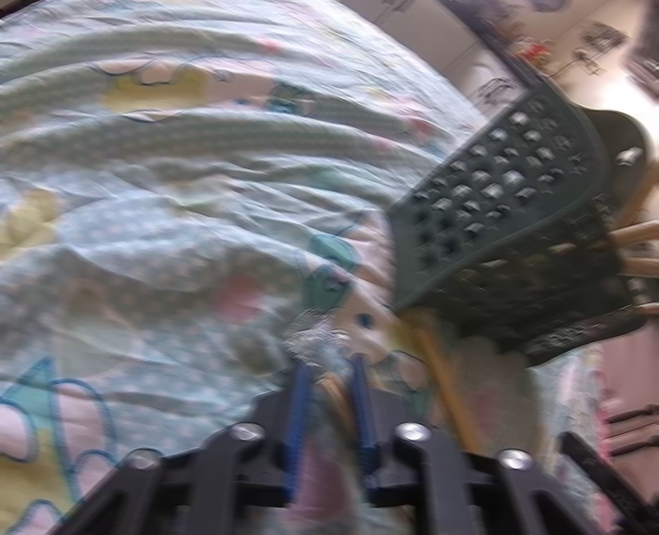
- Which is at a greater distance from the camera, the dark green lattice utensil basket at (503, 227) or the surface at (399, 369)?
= surface at (399, 369)
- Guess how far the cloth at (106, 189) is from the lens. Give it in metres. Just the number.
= 0.100
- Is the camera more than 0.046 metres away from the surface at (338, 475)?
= Yes
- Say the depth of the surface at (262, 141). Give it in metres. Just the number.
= 0.155
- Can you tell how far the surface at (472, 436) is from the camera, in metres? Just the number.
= 0.151
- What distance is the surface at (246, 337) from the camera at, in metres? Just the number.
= 0.106
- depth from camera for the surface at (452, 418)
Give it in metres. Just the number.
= 0.148
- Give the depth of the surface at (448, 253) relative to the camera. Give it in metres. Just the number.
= 0.143
